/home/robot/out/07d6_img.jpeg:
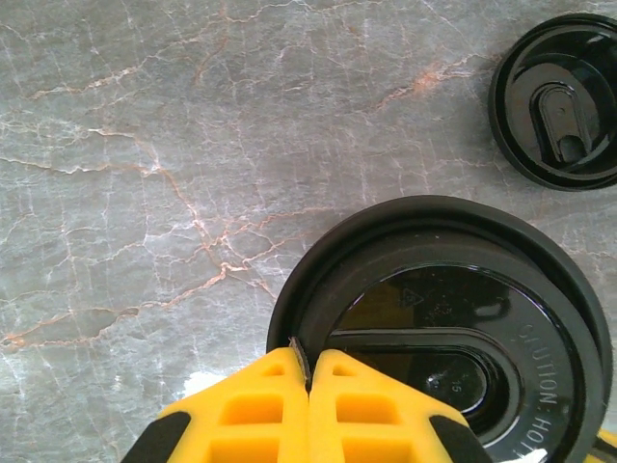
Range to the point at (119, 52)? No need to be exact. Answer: 20 centimetres.
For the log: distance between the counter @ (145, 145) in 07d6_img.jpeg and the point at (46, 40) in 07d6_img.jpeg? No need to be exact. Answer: 7 centimetres.
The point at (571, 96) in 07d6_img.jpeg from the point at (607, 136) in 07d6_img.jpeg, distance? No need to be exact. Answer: 3 centimetres.
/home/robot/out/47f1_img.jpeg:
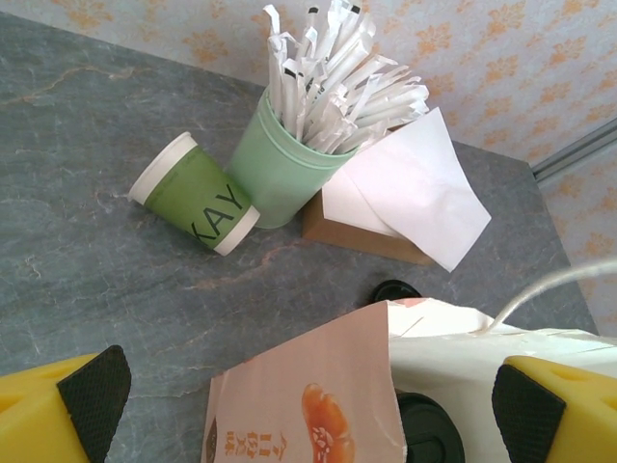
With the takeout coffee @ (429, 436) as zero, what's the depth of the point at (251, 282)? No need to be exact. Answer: 12 centimetres.
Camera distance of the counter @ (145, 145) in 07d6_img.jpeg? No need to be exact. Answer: 21 centimetres.
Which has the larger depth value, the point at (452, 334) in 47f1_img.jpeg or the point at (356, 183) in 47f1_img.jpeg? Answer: The point at (356, 183) in 47f1_img.jpeg.
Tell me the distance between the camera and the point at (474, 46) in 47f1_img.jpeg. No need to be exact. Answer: 54 centimetres.
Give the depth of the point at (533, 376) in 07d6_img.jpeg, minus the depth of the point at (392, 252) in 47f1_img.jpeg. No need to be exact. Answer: -43 centimetres.
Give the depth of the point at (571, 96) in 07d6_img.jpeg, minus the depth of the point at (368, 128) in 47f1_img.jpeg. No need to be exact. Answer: -11 centimetres.
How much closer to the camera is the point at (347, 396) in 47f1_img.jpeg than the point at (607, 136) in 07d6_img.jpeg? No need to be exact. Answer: 4 centimetres.
